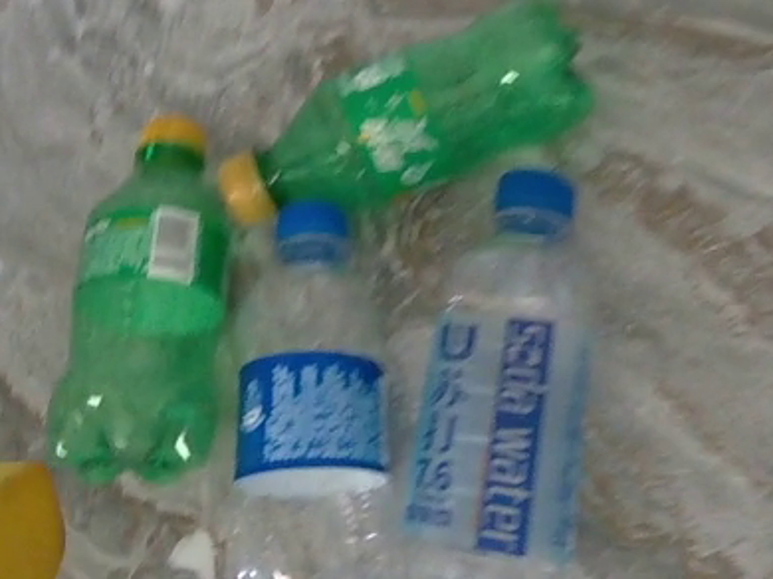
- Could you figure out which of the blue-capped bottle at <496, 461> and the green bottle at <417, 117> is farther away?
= green bottle
